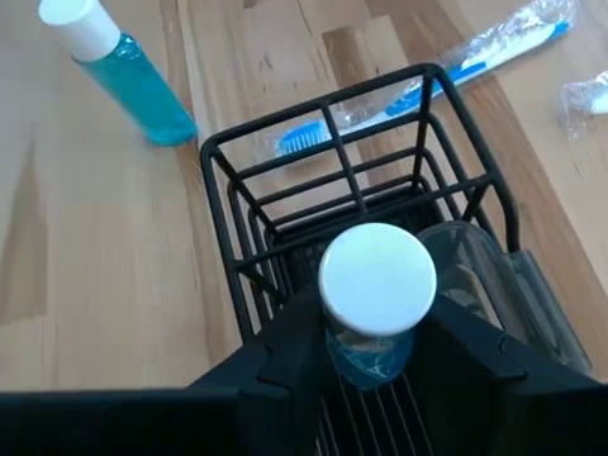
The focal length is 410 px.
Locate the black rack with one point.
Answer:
(298, 165)

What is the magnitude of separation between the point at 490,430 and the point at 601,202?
18.0cm

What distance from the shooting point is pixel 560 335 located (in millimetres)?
94

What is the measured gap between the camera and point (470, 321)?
79 mm

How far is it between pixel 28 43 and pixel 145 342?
0.225 metres

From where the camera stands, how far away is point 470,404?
6.5cm

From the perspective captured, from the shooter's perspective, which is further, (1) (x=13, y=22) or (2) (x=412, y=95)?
(1) (x=13, y=22)

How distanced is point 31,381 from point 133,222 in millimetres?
91

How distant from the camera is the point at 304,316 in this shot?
84 millimetres

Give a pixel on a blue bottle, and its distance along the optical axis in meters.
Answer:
(376, 298), 0.075 meters

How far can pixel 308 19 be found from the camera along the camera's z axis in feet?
0.831

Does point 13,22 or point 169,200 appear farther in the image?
point 13,22

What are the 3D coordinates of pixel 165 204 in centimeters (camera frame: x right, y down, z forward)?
(-7.5, -1.3, 22.9)

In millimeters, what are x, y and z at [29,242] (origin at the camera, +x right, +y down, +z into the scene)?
(-151, 8, 235)

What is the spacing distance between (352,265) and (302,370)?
2.2 centimetres

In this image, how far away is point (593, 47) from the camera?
21.5cm

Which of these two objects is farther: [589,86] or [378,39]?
[378,39]

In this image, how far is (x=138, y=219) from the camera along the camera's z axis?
22.8 centimetres

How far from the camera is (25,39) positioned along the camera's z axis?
288 millimetres
